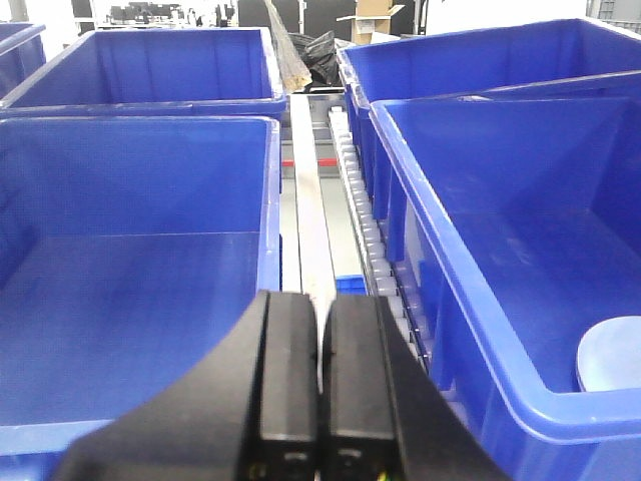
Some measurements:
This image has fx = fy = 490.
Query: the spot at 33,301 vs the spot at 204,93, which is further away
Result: the spot at 204,93
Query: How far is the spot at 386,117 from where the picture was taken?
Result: 57.1 cm
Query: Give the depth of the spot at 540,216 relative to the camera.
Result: 68.6 cm
